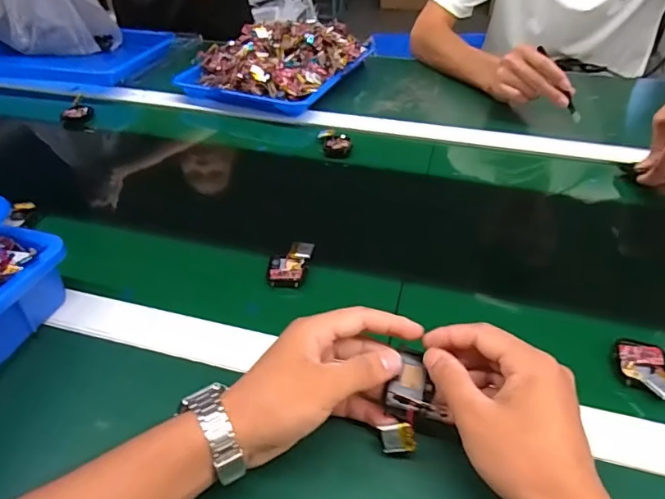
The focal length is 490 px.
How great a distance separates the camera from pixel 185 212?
5.038 ft

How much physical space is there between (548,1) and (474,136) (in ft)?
1.15

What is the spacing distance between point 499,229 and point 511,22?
16.83 inches

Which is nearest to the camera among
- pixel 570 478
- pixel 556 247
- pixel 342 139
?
pixel 570 478

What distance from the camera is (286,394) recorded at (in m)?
0.29

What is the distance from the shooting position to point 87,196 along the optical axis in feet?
3.48

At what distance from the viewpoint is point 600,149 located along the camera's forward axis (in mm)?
646

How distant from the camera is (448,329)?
33.3 cm

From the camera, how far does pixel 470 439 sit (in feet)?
0.94

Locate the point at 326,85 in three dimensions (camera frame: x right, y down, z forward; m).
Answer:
(-0.010, -0.252, 0.755)

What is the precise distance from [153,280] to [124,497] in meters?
0.42

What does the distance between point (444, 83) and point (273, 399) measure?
68.2cm

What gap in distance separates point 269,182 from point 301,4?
709 mm

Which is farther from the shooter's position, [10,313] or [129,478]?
[10,313]

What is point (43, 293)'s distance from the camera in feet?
1.33

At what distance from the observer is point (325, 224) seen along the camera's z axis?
1.43m

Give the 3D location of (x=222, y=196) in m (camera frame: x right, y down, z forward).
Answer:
(-0.312, -0.150, 1.394)

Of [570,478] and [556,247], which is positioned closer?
[570,478]

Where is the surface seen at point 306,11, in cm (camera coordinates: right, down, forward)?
(-9.2, -84.6, 173.4)

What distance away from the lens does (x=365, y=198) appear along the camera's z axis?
138.6 cm

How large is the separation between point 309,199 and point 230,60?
25.37 inches

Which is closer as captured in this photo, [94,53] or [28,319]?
[28,319]

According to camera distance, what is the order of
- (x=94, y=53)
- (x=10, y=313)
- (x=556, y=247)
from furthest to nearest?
(x=556, y=247), (x=94, y=53), (x=10, y=313)
